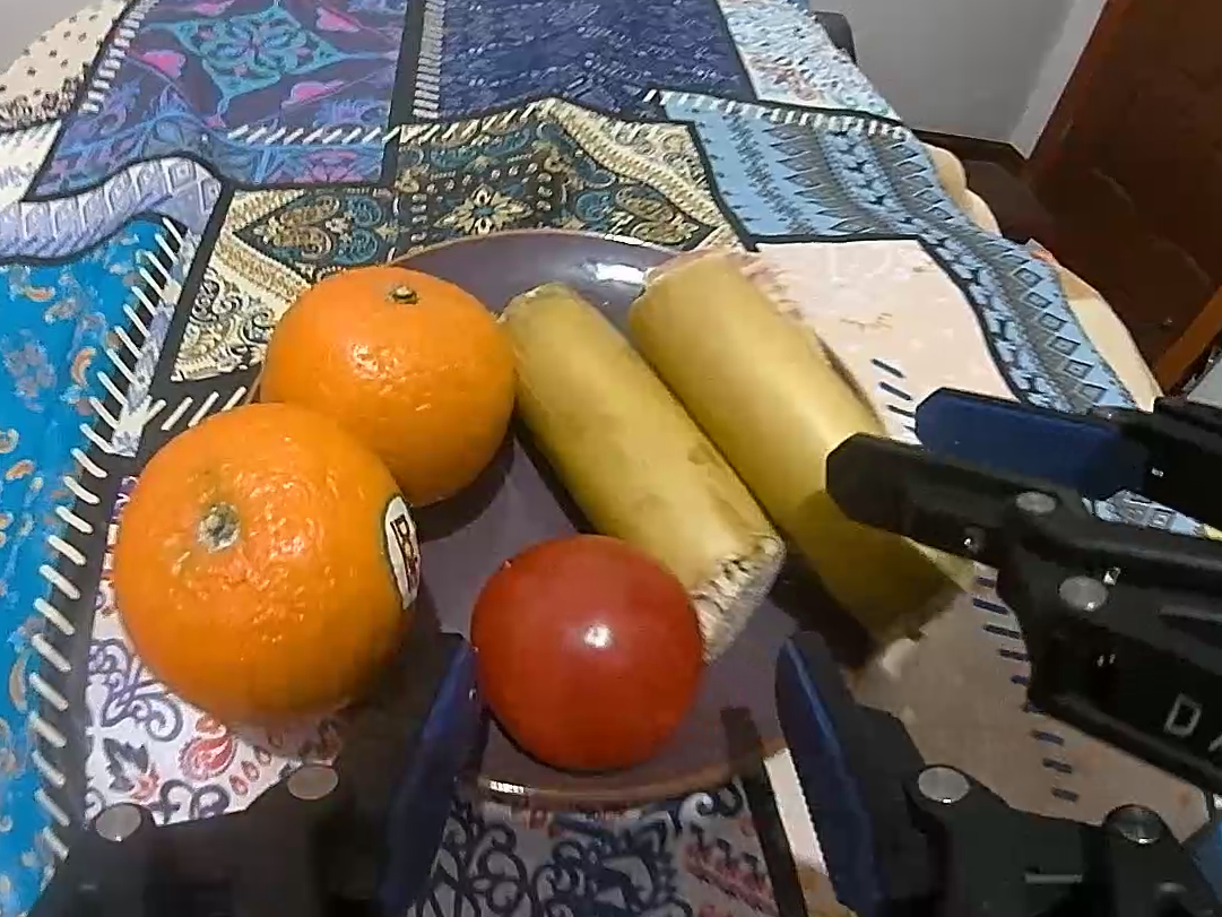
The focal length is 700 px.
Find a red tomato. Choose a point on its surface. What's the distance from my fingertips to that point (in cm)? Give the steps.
Where the fingertips would meet: pixel (630, 653), depth ~ 13.1 cm
Red tomato: pixel (588, 649), depth ~ 12.5 cm
Forward = object depth - fingertip depth = 12.5 - 13.1 = -0.6 cm
Right of the fingertips ~ -0.8 cm
Down from the fingertips ~ -0.2 cm
Total distance = sqrt(forward**2 + right**2 + down**2) = sqrt((-0.6)**2 + (-0.8)**2 + (-0.2)**2) = 1.0 cm
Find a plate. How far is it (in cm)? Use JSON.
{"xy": [519, 505], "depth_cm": 19.0}
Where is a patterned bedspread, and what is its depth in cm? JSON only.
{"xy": [74, 276], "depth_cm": 20.5}
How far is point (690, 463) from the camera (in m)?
0.17
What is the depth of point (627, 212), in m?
0.29
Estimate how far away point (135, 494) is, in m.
0.11
